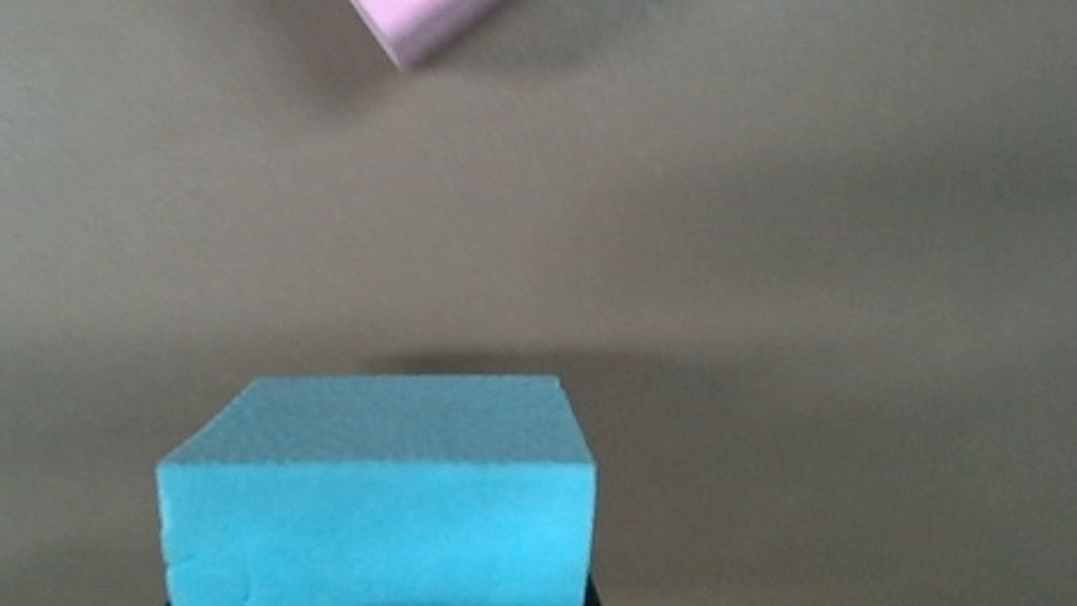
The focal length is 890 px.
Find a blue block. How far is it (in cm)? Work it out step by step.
Location: (380, 535)
Edges: (171, 599), (582, 599)
Apparent span = 582 − 171 = 411 px
Actual span ≈ 5.6 cm
Distance = focal length × actual span / apparent span = 890 × 5.6 / 411 = 12.1 cm
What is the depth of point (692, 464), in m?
0.211
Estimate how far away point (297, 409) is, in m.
0.146
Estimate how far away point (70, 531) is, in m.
0.214
